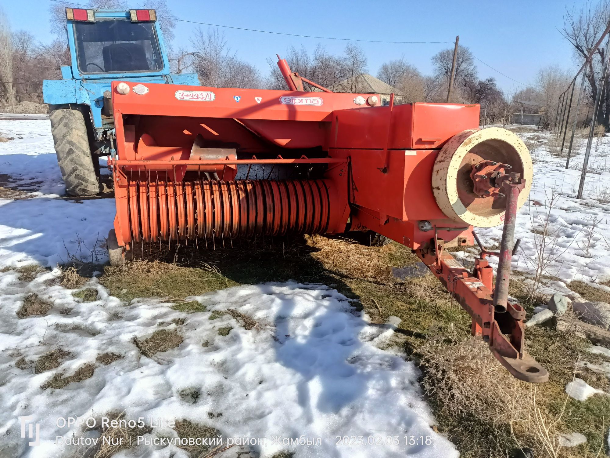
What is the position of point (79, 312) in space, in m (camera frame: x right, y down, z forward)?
(-1.74, 0.64, 3.03)

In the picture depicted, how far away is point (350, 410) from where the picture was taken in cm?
206

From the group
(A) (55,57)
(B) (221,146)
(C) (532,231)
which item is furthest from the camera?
(A) (55,57)

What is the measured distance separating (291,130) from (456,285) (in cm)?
225

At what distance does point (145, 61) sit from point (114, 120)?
367 cm

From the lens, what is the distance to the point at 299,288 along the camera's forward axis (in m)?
3.49

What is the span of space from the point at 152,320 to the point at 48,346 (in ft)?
2.15

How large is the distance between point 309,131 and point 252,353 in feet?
7.55

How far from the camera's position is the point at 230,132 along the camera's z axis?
4.16 meters

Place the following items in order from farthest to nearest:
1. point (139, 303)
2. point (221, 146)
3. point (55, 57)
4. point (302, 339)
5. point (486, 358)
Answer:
point (55, 57)
point (221, 146)
point (139, 303)
point (302, 339)
point (486, 358)

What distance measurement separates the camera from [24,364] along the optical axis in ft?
7.84

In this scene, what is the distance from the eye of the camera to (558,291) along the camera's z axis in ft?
11.5

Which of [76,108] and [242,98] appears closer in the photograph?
[242,98]

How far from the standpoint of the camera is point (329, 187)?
370 centimetres

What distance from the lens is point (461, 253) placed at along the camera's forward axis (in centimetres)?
442

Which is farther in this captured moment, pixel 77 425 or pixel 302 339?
pixel 302 339

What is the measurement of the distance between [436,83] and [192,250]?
52873mm

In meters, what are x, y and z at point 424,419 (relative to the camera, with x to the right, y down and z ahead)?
(0.60, 0.97, 1.99)

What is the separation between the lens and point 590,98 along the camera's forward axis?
29.0 metres

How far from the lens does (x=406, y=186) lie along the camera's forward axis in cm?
262

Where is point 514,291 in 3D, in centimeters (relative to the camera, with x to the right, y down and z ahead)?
(183, 55, 342)

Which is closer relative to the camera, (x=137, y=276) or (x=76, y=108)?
(x=137, y=276)

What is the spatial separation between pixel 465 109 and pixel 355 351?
177 centimetres
